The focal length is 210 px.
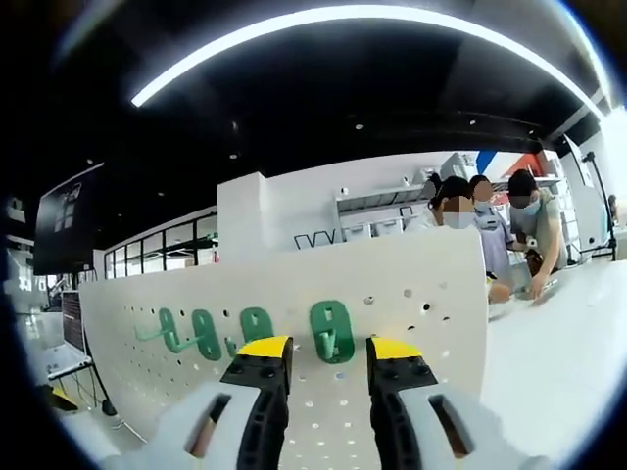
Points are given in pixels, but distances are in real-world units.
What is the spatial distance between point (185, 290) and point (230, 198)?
2.955 meters

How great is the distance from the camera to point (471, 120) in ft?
6.679

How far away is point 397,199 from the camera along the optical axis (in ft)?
7.943

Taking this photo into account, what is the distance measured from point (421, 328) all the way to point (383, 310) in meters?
0.031

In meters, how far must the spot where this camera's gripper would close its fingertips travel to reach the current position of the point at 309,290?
0.032

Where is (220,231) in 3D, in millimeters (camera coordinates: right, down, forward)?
(-1479, -124, 2687)

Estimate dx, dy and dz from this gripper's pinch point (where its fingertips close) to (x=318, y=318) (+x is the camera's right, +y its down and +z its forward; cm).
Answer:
(-1.5, -0.5, 0.0)

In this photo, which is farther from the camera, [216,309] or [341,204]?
[341,204]

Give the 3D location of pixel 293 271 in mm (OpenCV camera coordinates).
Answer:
(-21, 21, 134)

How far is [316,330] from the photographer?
12.7 cm

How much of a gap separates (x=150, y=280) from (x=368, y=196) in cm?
222.4

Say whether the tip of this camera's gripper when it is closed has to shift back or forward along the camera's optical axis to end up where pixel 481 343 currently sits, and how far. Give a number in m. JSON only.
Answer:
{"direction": "back", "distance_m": 0.018}

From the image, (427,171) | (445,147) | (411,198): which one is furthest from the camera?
(445,147)

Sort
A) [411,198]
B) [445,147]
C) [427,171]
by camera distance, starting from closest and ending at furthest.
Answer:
[427,171] < [411,198] < [445,147]

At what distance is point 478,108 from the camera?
177.7 centimetres

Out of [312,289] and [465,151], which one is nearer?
[312,289]

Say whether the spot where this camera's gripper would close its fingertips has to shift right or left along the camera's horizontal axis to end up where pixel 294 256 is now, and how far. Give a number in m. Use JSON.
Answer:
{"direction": "left", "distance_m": 0.031}

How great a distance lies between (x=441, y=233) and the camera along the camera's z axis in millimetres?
125

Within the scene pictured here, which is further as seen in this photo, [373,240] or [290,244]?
[290,244]

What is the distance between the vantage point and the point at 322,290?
13.0cm

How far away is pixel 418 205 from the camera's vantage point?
2.671 metres

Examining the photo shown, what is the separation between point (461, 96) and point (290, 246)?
3.009 m

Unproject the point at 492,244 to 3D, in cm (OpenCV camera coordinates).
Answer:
(107.1, 2.6, 101.6)

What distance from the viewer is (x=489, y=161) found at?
2618 millimetres

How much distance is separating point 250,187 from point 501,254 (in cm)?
291.7

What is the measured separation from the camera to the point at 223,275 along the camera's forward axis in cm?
13.9

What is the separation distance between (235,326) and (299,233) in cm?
260.7
